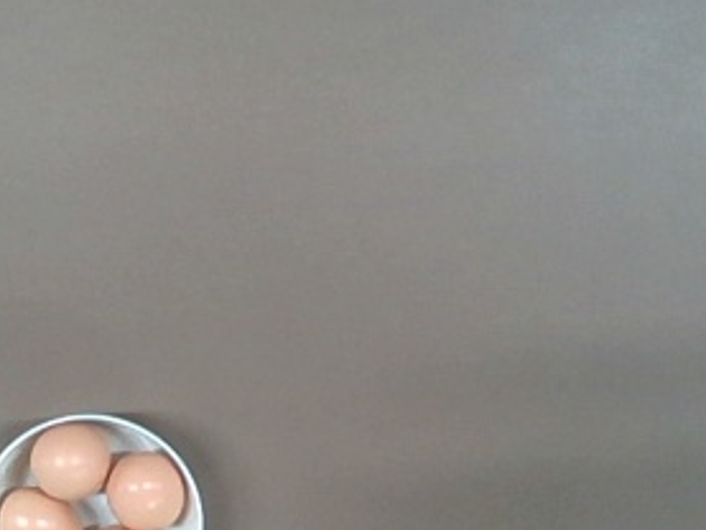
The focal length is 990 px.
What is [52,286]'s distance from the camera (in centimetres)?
52.8

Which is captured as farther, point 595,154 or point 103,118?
point 595,154

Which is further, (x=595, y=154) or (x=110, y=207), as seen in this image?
(x=595, y=154)

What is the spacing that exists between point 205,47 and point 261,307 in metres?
0.144

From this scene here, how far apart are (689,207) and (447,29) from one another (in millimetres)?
170

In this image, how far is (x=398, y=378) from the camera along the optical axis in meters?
0.565

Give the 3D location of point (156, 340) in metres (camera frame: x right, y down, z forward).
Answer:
(-0.110, 0.042, 0.540)

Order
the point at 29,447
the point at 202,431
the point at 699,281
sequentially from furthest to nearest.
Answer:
the point at 699,281 → the point at 202,431 → the point at 29,447

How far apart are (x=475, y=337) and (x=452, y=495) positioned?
9.3 centimetres

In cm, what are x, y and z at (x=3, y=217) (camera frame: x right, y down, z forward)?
(-19.0, -2.6, 52.0)

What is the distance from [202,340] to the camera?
0.544 meters

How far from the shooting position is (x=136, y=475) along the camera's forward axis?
50.0 cm

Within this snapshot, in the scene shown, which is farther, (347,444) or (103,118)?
(347,444)

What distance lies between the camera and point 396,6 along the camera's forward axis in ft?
1.789

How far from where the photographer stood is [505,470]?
22.85 inches

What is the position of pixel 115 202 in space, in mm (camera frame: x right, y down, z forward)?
(-130, -34, 530)

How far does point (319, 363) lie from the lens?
21.91 inches

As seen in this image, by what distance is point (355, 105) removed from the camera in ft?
1.793

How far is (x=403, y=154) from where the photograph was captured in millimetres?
553

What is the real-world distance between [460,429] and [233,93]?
0.750ft

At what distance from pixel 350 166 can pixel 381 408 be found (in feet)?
0.451

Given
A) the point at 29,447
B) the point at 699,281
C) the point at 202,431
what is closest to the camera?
the point at 29,447

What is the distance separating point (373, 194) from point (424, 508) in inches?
7.20
